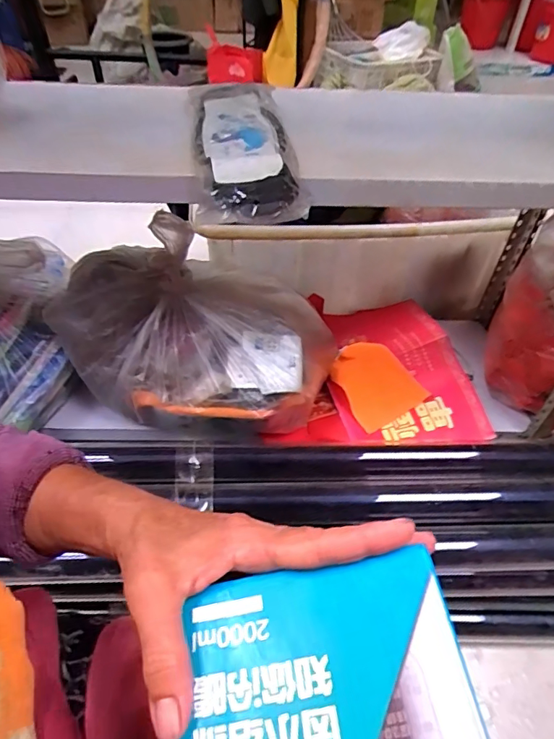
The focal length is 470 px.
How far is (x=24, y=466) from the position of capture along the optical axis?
1.002ft

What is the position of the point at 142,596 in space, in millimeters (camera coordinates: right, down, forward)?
(-63, 106, 219)

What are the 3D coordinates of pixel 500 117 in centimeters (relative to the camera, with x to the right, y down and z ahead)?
(32.3, -36.5, 67.3)

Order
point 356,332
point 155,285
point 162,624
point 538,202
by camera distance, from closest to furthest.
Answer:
point 162,624 → point 538,202 → point 155,285 → point 356,332

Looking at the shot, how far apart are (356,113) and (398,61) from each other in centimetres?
196.2

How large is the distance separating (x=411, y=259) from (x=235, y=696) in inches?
32.73

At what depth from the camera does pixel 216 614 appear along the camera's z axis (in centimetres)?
22.8

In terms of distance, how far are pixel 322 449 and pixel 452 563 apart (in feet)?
0.729

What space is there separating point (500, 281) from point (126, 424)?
2.556 feet

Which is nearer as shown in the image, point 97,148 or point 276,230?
point 97,148

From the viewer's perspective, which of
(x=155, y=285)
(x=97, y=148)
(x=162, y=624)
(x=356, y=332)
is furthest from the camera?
(x=356, y=332)

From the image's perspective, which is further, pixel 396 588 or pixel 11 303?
pixel 11 303

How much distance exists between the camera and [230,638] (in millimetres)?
220

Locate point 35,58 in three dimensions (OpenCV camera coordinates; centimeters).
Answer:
(-115.4, -148.6, 222.0)

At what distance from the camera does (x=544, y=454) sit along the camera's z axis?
2.239 ft

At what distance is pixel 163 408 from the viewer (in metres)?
0.704

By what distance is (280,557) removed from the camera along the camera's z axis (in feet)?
0.747

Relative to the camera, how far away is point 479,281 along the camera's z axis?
1005 mm

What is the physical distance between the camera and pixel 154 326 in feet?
2.326

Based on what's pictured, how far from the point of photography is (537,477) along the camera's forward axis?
2.160 ft

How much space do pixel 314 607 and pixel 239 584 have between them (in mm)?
40

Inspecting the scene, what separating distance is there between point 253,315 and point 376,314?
0.366 m
